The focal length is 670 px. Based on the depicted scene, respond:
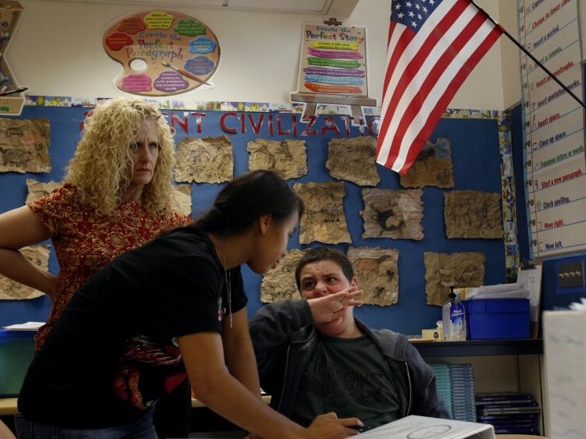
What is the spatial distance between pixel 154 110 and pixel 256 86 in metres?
1.88

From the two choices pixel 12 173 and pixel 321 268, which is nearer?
pixel 321 268

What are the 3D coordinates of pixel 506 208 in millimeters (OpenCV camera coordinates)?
(1291, -69, 4073)

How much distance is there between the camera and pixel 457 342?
3477 millimetres

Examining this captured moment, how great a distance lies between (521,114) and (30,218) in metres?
2.97

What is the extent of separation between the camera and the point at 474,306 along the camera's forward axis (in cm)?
357

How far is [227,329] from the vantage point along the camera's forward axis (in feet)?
5.69

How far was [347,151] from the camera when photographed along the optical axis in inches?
158

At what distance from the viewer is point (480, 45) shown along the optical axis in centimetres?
302

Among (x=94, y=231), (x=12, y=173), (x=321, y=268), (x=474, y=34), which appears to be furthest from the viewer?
(x=12, y=173)

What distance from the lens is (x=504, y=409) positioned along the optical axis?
3676 mm

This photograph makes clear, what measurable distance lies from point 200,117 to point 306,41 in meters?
0.81

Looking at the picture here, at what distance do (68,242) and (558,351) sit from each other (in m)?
1.70

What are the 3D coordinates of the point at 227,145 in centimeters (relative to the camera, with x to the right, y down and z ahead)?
(-38, -43, 390)

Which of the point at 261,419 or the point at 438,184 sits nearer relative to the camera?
the point at 261,419

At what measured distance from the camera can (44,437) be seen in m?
1.42

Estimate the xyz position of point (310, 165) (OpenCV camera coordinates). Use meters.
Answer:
(0.10, -0.32, 3.98)

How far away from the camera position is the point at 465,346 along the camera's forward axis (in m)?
3.50

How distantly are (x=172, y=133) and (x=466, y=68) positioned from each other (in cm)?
168

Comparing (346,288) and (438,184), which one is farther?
(438,184)

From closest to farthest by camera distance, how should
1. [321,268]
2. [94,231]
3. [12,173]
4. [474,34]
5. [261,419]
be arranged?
[261,419], [94,231], [321,268], [474,34], [12,173]

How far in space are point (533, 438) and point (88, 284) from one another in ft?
5.31

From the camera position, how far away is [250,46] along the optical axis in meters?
4.06
